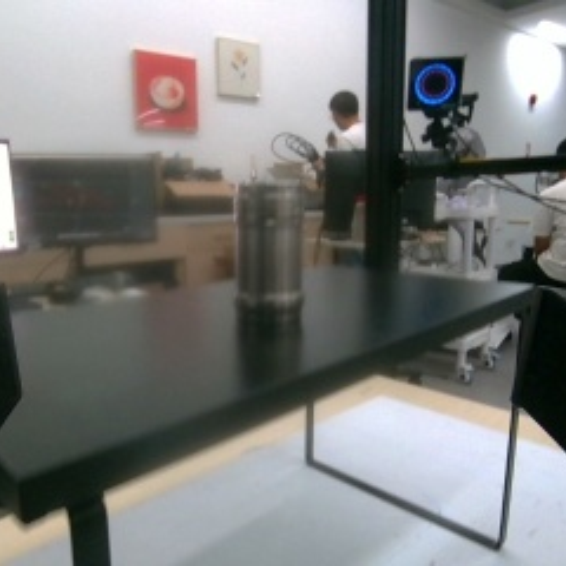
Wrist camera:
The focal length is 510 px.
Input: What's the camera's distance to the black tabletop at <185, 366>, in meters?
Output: Approximately 0.225 meters.
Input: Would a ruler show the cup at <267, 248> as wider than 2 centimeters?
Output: Yes
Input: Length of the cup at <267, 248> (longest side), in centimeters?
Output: Roughly 7.7 centimeters at its longest.
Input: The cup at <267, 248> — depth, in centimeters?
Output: It's 28.4 centimeters away.
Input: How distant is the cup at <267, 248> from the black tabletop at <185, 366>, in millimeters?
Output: About 91 millimeters, straight-line.
